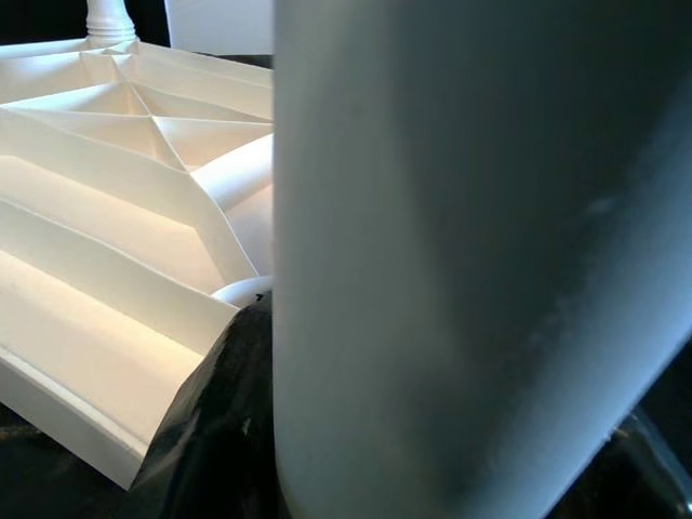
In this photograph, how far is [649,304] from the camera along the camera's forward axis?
50 millimetres

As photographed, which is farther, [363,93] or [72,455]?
[72,455]

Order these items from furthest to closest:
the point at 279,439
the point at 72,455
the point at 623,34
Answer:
the point at 72,455 > the point at 279,439 > the point at 623,34

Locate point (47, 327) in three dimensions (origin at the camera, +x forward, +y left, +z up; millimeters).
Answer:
(135, 93, -23)

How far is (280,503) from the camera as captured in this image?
0.063 metres

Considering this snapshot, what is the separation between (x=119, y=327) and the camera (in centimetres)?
13.6

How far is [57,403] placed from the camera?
0.111 metres

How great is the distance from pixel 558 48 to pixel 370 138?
0.82 inches

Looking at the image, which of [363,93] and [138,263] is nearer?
[363,93]

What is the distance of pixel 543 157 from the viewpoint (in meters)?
0.043

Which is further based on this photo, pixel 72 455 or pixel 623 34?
pixel 72 455

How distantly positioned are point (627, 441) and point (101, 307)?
0.146 metres

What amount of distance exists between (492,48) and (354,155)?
19 millimetres

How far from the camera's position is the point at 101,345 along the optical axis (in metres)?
0.129

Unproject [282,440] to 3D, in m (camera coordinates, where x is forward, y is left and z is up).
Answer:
(0.061, 0.009, -0.026)

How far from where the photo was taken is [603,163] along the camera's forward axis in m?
0.042

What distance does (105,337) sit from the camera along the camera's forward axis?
0.434ft

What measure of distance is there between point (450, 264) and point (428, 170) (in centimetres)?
1.1

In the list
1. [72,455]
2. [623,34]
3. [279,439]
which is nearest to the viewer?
[623,34]

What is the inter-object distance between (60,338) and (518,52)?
144 mm

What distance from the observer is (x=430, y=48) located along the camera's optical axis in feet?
0.148

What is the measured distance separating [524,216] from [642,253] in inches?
0.53

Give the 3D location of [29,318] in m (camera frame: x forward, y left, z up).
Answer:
(0.138, 0.101, -0.021)
